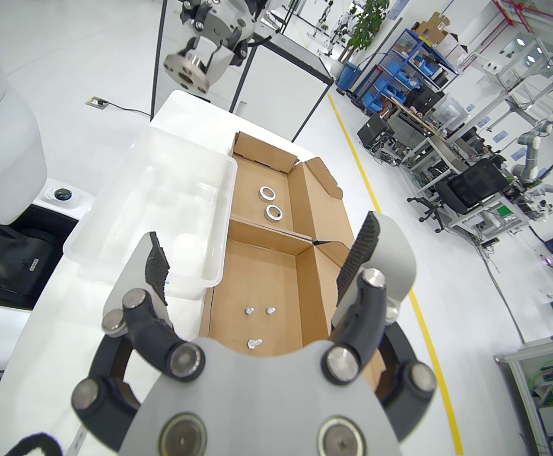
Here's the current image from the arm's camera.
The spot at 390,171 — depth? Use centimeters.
It's about 346.0 cm away.
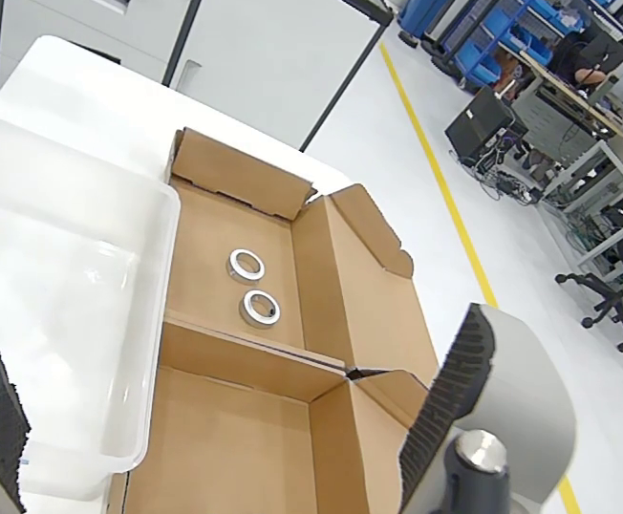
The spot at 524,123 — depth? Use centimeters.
It's about 411.8 cm away.
